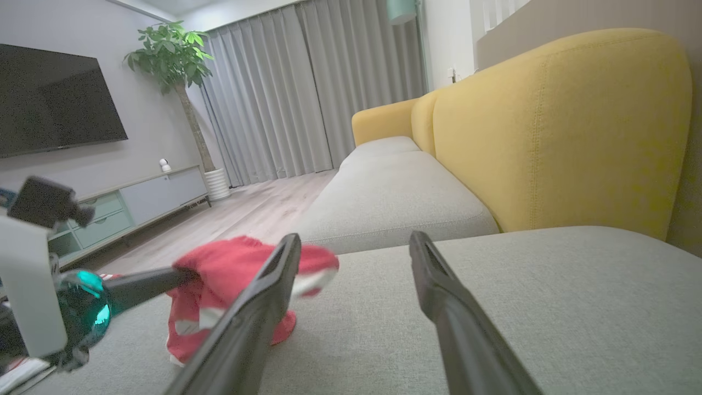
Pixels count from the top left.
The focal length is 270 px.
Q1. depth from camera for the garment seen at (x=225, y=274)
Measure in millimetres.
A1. Approx. 221 millimetres.

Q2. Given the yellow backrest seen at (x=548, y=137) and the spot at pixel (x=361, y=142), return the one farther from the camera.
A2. The spot at pixel (x=361, y=142).

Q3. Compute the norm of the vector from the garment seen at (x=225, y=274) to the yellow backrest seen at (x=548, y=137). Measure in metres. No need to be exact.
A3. Approx. 0.59 metres.

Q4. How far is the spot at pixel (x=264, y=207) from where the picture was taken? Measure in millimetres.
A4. Approx. 2591 millimetres.

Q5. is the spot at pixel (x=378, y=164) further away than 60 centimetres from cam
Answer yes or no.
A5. Yes.

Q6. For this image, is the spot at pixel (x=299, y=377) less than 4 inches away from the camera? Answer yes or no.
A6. No.

